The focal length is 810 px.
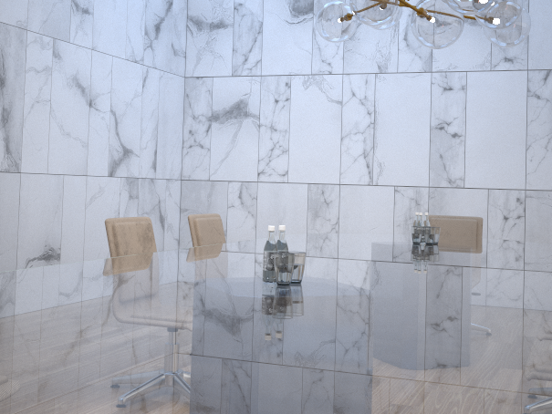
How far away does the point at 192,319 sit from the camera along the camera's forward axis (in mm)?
2185

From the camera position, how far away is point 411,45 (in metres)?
8.79

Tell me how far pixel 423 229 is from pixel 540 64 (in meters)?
3.52

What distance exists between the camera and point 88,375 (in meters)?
1.53

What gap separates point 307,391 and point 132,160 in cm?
750

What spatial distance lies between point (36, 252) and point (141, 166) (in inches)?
77.9

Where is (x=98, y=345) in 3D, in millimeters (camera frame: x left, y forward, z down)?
(392, 1807, 303)

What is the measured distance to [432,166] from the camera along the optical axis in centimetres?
874

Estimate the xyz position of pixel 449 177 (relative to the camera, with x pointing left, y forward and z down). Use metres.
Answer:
(-1.86, 8.67, -0.32)

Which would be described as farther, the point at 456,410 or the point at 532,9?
the point at 532,9

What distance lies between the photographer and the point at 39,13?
7.13 m

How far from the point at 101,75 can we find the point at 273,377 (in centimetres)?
697

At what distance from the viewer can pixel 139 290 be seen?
274 centimetres

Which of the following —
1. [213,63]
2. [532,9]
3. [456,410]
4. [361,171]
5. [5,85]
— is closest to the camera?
[456,410]

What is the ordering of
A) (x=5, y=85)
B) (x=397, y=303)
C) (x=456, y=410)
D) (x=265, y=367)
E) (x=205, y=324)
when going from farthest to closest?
(x=5, y=85), (x=397, y=303), (x=205, y=324), (x=265, y=367), (x=456, y=410)

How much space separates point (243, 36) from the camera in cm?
951

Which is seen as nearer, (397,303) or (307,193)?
(397,303)

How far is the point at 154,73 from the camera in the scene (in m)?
9.09

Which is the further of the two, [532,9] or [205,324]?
[532,9]

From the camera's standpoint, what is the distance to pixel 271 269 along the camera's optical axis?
3.05 meters

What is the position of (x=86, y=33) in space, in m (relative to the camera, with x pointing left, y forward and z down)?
(1.85, 7.81, -1.70)

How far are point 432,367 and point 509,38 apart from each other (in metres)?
3.54

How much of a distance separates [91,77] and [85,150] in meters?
0.74
